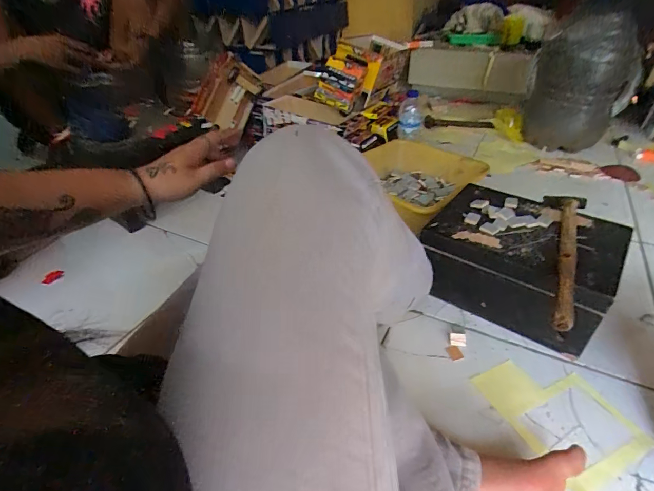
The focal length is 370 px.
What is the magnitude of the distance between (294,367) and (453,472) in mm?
291

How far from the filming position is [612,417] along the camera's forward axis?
49.3 centimetres

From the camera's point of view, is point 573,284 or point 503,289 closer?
point 573,284

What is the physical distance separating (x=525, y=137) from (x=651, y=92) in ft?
1.697

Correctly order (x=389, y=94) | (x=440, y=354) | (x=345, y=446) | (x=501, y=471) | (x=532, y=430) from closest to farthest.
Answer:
(x=345, y=446)
(x=501, y=471)
(x=532, y=430)
(x=440, y=354)
(x=389, y=94)

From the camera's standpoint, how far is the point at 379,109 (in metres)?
1.062

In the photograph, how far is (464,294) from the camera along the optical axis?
64.1 centimetres

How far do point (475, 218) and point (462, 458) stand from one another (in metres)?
0.382

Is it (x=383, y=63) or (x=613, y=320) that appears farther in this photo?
(x=383, y=63)

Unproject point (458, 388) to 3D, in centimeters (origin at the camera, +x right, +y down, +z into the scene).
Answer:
(19.2, 20.9, 54.0)

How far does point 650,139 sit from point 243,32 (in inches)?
57.70

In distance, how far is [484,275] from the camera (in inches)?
23.87

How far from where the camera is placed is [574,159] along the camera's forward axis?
3.667 feet

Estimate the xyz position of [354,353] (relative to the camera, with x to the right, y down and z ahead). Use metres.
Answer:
(0.018, 0.070, 0.238)

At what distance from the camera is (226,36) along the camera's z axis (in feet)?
4.656

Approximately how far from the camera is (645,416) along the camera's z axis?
494 mm

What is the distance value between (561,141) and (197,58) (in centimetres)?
114.2

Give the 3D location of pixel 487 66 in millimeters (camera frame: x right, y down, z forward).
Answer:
(705, -784, 1617)

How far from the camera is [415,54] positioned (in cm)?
160.4

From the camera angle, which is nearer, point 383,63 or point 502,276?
point 502,276

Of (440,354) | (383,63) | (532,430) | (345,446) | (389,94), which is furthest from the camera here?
(389,94)

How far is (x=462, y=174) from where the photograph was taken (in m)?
0.903

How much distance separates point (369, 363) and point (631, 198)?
1058 mm
